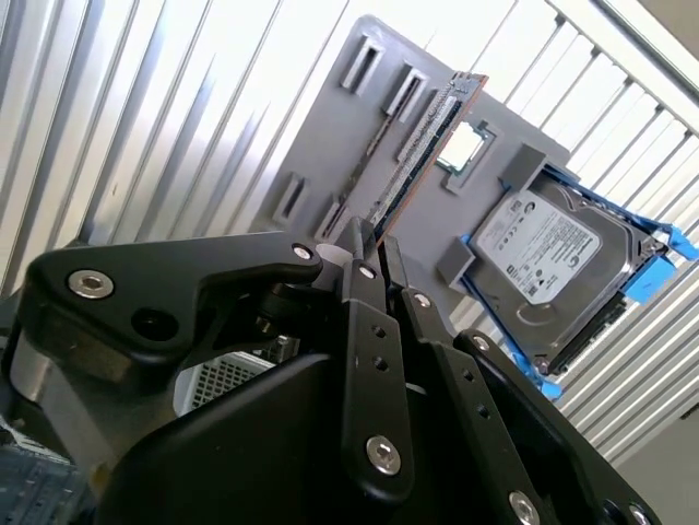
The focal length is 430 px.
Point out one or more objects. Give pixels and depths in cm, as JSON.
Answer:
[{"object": "ram", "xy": [427, 148], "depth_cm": 14.2}]

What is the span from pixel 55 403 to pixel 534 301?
0.275 meters

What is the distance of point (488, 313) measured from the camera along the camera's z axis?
318 millimetres

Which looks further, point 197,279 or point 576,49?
point 576,49

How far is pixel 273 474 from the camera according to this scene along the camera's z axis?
0.197 ft

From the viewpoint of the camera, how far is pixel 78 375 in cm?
6.3

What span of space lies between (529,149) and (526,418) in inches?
11.20

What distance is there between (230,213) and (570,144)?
0.939 ft

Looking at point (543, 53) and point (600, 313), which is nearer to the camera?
point (600, 313)

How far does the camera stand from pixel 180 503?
0.051 m

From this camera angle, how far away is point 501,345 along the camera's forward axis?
0.441 m

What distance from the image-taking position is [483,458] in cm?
6.9

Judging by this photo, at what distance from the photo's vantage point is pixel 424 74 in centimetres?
29.2

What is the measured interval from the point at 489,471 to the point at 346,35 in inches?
11.88

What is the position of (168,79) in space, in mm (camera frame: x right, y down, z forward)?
(-127, -129, 303)

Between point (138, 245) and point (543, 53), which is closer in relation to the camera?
point (138, 245)

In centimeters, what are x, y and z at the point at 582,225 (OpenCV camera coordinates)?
(14.9, -2.3, 27.3)

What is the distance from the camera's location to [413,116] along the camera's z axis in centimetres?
32.3
